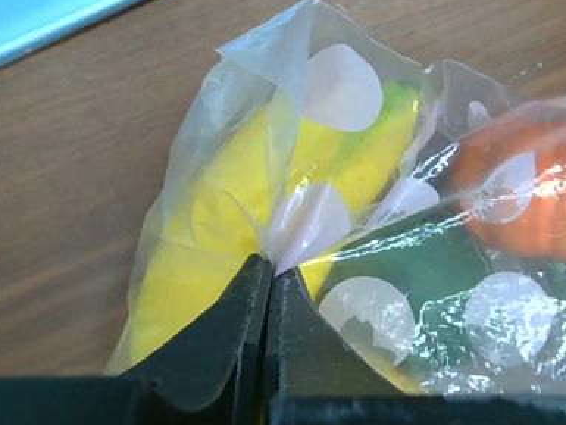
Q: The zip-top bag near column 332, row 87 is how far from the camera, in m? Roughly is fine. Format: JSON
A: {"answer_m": 0.17}
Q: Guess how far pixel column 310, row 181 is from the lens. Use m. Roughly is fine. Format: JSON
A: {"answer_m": 0.16}
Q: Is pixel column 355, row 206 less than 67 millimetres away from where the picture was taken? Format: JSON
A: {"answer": false}
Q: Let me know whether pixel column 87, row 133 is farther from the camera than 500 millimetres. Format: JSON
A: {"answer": false}
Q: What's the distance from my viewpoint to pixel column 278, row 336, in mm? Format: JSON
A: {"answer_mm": 97}
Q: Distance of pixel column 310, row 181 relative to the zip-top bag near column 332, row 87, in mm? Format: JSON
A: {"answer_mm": 30}
